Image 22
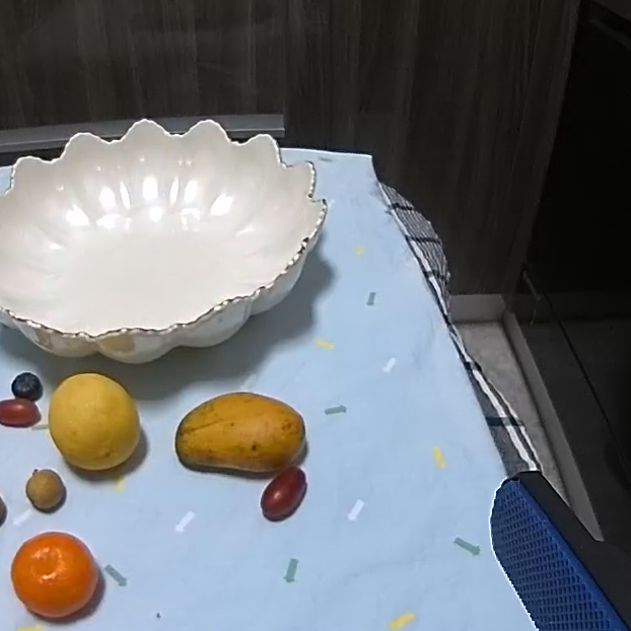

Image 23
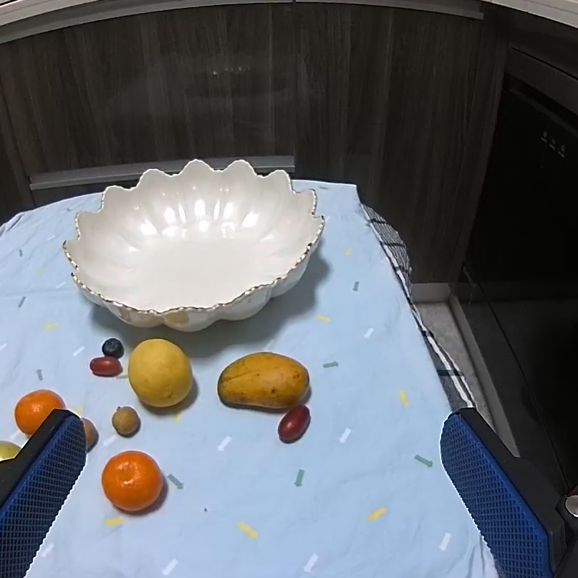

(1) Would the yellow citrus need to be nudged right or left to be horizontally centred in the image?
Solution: right
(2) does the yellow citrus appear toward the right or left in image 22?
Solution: left
